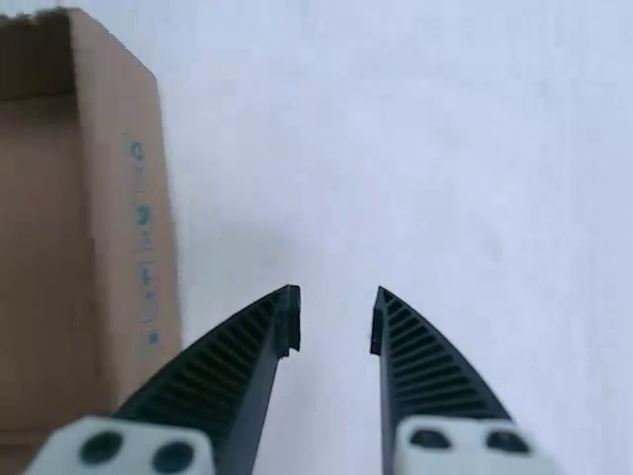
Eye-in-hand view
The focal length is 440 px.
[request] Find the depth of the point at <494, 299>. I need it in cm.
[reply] 16.9 centimetres.
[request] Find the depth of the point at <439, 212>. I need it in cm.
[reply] 17.1 centimetres.
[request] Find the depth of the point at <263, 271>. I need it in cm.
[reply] 17.7 centimetres.
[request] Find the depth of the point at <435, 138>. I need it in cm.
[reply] 17.2 centimetres.
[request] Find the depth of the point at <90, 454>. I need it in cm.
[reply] 7.2 centimetres.
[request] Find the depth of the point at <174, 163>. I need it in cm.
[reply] 18.1 centimetres.
